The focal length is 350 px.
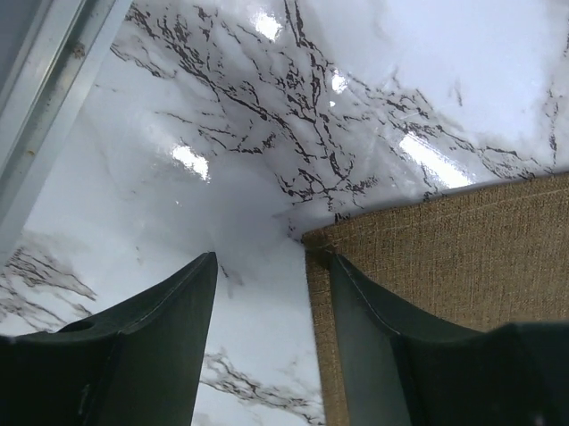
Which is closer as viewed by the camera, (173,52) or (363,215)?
(173,52)

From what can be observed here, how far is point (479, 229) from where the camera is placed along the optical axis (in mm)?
146

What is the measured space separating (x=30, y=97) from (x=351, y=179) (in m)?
0.13

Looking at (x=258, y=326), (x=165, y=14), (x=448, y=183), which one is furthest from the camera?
(x=258, y=326)

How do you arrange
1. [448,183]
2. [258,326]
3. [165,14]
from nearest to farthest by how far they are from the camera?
[165,14]
[448,183]
[258,326]

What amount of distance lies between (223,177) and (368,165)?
57 mm

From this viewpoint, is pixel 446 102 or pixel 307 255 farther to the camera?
pixel 307 255

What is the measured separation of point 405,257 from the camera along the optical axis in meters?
0.15

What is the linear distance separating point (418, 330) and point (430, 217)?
3.34 inches

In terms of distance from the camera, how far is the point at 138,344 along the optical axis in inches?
2.80

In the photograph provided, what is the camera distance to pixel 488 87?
0.411 feet

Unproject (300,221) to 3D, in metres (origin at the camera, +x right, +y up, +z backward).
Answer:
(0.007, -0.004, -0.147)

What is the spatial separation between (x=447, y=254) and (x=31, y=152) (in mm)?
179

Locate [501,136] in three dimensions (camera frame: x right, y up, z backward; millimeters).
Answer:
(83, 29, -132)

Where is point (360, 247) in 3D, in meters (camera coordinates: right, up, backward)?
(0.033, -0.015, -0.150)

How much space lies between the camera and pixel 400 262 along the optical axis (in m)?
0.15

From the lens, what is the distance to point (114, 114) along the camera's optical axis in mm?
132

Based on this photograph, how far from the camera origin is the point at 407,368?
55 millimetres

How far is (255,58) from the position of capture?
0.12 metres

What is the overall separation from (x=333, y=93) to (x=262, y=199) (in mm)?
49

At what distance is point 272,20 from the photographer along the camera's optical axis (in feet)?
0.39

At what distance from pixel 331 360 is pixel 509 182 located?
0.12 meters
